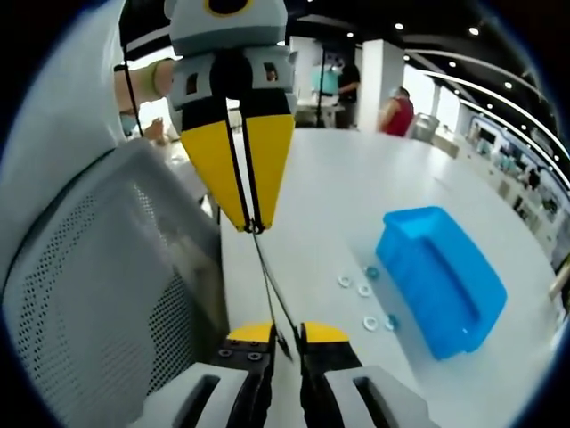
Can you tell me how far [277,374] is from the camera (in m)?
0.117

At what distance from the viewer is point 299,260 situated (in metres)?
0.205

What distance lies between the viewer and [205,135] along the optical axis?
0.215 ft

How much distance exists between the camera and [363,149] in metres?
0.521

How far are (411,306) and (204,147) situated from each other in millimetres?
214

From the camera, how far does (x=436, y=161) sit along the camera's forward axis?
22.10 inches

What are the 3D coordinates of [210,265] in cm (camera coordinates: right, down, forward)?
(-9.3, 4.4, 21.4)

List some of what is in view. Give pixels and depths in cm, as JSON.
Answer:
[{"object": "table", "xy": [356, 197], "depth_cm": 30.4}, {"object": "tweezers", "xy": [281, 301], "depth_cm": 16.2}, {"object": "washers", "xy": [364, 289], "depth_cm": 17.6}, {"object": "blue container", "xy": [441, 277], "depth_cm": 17.6}]

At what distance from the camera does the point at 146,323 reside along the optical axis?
121 mm

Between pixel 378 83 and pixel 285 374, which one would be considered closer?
pixel 285 374

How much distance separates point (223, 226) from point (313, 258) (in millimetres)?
125

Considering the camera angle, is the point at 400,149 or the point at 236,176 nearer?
the point at 236,176

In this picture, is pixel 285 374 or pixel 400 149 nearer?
pixel 285 374

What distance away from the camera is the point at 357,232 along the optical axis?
0.787 ft

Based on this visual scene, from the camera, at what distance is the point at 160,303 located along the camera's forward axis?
0.483 ft

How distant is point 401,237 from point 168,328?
0.802 feet

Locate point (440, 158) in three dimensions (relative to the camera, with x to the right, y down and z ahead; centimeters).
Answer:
(72.0, -33.3, 62.2)

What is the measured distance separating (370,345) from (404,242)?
10.3cm
